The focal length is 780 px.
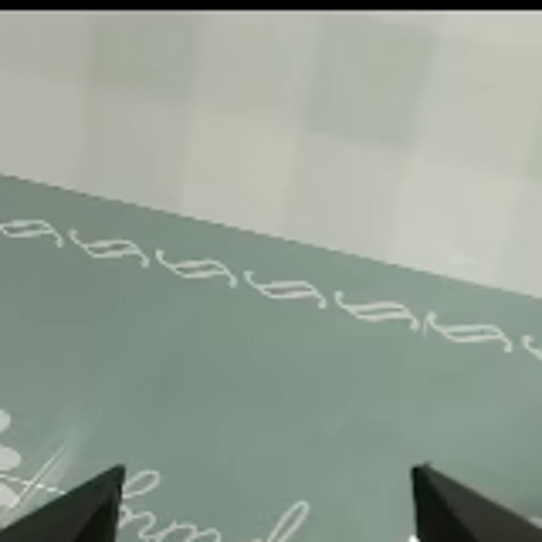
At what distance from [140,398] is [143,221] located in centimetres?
7.7

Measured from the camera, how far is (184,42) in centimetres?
28.8

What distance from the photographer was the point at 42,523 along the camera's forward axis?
0.492ft

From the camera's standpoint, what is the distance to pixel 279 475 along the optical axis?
327mm

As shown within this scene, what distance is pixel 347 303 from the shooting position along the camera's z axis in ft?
0.994

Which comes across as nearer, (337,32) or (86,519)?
(86,519)

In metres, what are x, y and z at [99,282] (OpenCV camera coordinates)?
(-0.071, 0.005, 0.320)

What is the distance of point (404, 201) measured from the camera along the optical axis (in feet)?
0.952

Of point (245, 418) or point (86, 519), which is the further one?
point (245, 418)

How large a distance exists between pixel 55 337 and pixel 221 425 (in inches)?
3.16

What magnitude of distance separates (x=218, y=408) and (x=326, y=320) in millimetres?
61

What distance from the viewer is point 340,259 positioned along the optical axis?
0.983 feet

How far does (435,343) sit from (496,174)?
0.222 ft

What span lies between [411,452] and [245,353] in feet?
0.260

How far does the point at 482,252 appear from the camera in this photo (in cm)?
29.1

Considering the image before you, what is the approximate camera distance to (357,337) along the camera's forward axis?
306 millimetres

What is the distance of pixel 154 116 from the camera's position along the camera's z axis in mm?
297

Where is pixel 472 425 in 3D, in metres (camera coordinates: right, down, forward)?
(0.081, 0.062, 0.307)

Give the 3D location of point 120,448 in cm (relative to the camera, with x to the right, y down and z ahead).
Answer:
(-6.7, 7.9, 33.8)
